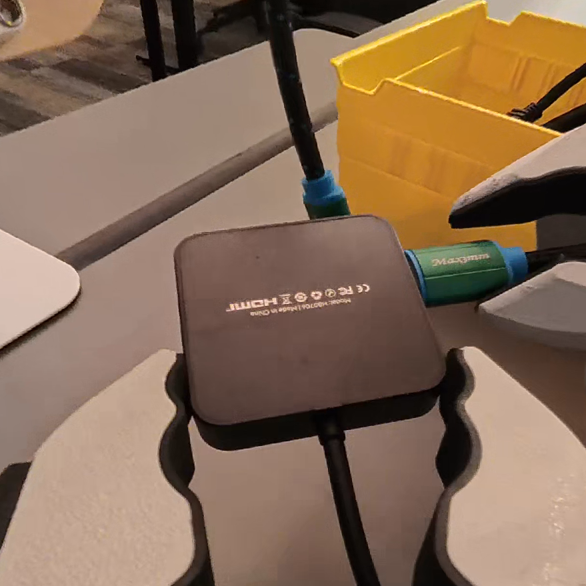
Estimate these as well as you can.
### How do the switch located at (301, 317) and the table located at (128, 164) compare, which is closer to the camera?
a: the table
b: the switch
b

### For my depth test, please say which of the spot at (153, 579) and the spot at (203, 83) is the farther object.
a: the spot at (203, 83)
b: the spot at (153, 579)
a

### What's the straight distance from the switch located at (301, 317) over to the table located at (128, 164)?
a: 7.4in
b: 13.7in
b

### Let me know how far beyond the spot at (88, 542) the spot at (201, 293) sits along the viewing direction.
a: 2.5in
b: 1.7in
a

